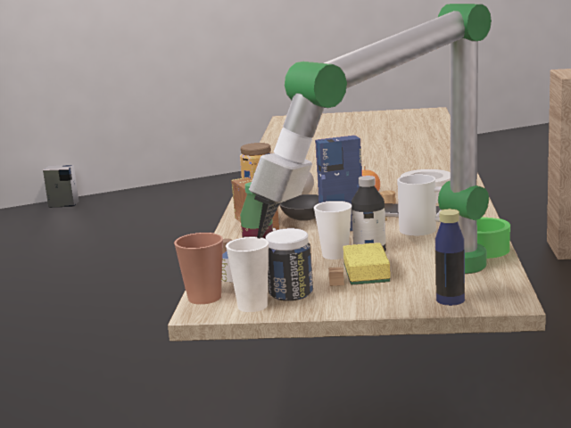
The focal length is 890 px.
Operator: Give me the depth of the cup at (249, 272). Answer in meters. Leave out the unit.
Robot: 1.41
Operator: Along the viewing direction, how far away is the point at (229, 407)? Answer in meters. Leave out the unit.
Robot: 2.43
Operator: Depth-wise, the bowl at (301, 203) or the cube at (335, 276): which comes first?
Robot: cube
Operator: The point at (357, 127) is less than 6 m from camera, true? (Y/N)
Robot: Y.
Operator: How far is the cube at (335, 276) located from the cup at (249, 272)? Answer in meters. Leave out the unit.
Robot: 0.18
Operator: I need the actual distance from the point at (186, 316) to the bowl at (301, 203), not the on-screen one. Answer in meters. Leave out the unit.
Robot: 0.57
